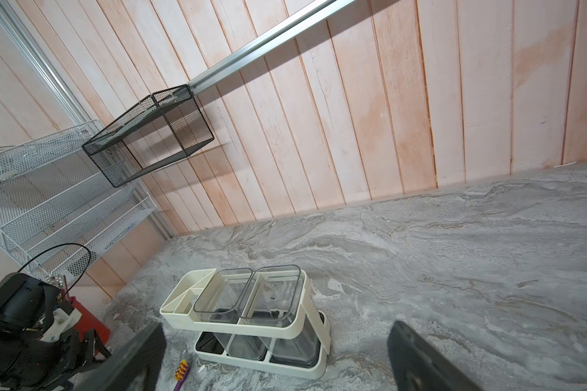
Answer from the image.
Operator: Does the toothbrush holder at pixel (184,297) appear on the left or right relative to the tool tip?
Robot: Left.
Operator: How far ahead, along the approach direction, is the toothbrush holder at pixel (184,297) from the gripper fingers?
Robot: ~20.6cm.
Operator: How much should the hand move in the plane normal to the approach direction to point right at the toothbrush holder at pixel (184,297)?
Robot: 15.2cm left, 20.1cm down.
